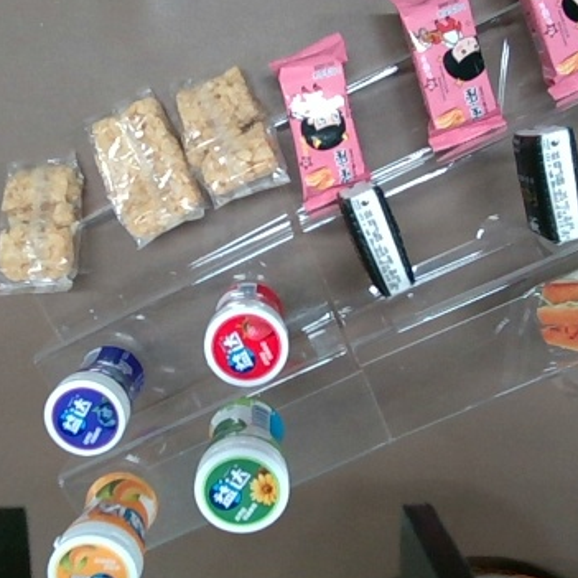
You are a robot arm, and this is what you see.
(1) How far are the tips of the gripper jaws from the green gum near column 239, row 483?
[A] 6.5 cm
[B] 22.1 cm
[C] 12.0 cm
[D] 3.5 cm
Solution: [B] 22.1 cm
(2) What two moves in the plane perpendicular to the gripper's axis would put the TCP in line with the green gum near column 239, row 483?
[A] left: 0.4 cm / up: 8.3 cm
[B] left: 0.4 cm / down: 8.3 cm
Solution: [B] left: 0.4 cm / down: 8.3 cm
